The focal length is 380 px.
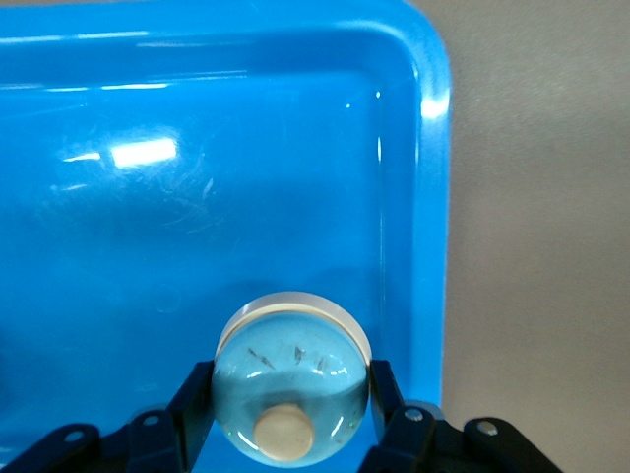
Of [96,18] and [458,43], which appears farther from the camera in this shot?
[458,43]

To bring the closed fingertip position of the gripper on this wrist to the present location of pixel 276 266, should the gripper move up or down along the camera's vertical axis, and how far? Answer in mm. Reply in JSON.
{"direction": "up", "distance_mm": 45}

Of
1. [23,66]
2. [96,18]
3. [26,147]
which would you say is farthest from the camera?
[26,147]

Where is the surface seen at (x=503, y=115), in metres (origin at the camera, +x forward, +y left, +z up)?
(0.180, -0.089, 0.058)

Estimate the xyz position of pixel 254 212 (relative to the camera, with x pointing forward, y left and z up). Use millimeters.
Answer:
(190, 31, 13)

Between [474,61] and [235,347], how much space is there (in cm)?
16.3

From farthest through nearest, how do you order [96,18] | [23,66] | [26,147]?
1. [26,147]
2. [23,66]
3. [96,18]

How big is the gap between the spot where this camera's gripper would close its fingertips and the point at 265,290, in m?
0.050

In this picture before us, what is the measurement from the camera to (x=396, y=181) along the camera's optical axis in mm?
172

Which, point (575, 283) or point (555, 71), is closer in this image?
point (555, 71)

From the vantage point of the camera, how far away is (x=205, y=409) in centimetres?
13.8

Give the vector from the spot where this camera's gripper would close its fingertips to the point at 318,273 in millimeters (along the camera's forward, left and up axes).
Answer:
(31, -11, 42)

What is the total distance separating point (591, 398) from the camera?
8.21 inches

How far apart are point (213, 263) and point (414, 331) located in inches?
4.14

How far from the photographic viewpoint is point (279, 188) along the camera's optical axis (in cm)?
18.7

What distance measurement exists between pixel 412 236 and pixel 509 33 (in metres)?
0.104

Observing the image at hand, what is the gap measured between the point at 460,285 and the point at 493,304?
0.021m

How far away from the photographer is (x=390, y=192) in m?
0.179

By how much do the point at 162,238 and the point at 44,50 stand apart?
0.093 meters

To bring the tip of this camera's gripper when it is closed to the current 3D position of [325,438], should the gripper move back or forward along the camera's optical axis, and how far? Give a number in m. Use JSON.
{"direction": "back", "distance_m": 0.036}

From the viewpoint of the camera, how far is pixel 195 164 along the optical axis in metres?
0.187

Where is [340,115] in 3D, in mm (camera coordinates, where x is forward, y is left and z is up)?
(179, -11, 57)

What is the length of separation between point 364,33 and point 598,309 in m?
0.181

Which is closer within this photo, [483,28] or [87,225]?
[483,28]

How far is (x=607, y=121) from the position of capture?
0.178 meters

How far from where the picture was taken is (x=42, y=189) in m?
0.193

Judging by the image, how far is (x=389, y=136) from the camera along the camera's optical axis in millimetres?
174
